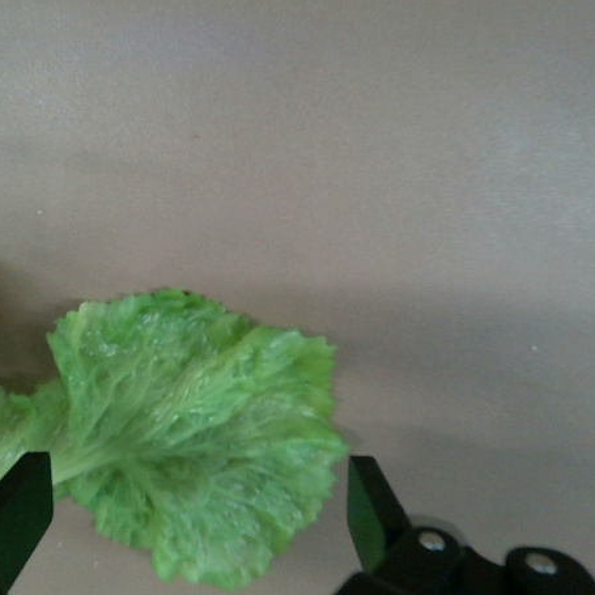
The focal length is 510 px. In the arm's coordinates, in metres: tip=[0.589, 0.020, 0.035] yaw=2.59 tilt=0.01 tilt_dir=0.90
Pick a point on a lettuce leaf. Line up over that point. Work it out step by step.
Lettuce leaf: at (168, 424)
Going straight down, the gripper lands at: (206, 442)
Gap right in the picture ≈ -0.014 m
Gap up in the picture ≈ 0.008 m
Picture right, in the arm's axes = (cos(yaw), sin(yaw)) = (cos(2.59), sin(2.59)) = (-0.852, 0.524)
Picture up, in the arm's axes = (-sin(yaw), cos(yaw)) = (-0.524, -0.852)
Move = gap right * picture right + gap up * picture up = -0.014 * (-0.852, 0.524) + 0.008 * (-0.524, -0.852) = (0.008, -0.014) m
New position = tip + move = (0.589, 0.020) + (0.008, -0.014) = (0.597, 0.006) m
Distance to move = sqrt(0.008^2 + (-0.014)^2) = 0.016 m
Lined up already (within 0.02 m)? 0.016 < 0.02, so yes
